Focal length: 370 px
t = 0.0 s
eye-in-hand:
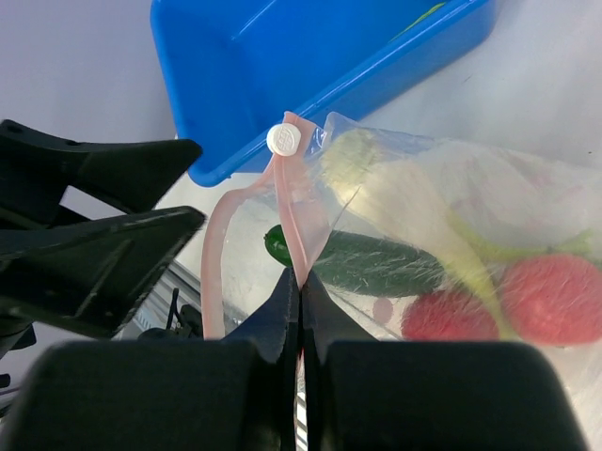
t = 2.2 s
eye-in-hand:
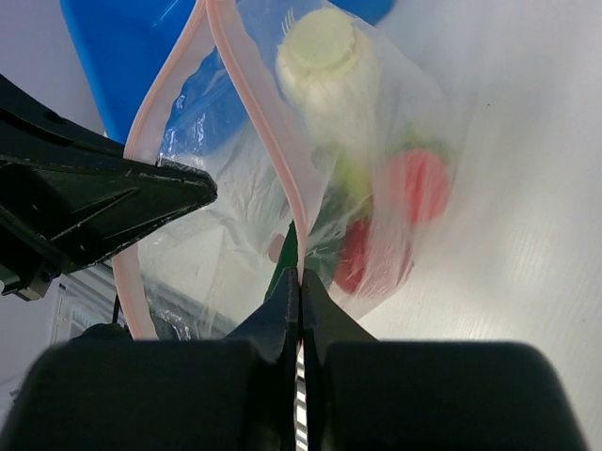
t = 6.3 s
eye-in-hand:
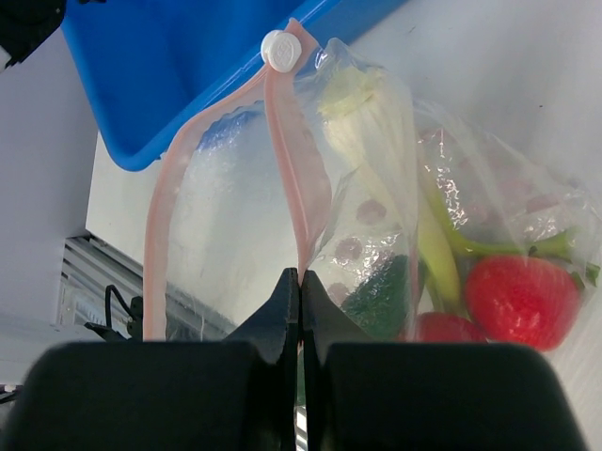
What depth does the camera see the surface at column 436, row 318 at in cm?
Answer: ~31 cm.
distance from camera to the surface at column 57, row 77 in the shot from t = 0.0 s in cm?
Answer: ~54 cm.
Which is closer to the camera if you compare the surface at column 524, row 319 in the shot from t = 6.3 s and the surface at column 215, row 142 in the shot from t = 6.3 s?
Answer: The surface at column 524, row 319 in the shot from t = 6.3 s.
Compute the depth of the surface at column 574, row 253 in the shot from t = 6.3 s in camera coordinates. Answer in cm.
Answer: ~31 cm.
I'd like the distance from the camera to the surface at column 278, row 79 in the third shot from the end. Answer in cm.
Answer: ~54 cm.
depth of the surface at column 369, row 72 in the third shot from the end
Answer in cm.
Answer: ~33 cm.
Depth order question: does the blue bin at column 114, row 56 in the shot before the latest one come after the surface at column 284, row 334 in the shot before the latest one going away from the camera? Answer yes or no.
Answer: Yes.
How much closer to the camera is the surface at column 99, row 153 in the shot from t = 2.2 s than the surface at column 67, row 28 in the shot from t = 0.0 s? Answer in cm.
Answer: 35 cm.
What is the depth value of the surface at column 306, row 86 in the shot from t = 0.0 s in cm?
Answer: ~51 cm.
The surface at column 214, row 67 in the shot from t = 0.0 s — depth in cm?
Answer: ~55 cm.
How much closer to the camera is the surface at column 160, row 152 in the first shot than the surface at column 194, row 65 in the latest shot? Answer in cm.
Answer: 24 cm.
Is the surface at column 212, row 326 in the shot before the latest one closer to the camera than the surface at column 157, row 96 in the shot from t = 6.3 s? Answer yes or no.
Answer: No.
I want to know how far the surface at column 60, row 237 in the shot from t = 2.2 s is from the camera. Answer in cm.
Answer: ~18 cm.
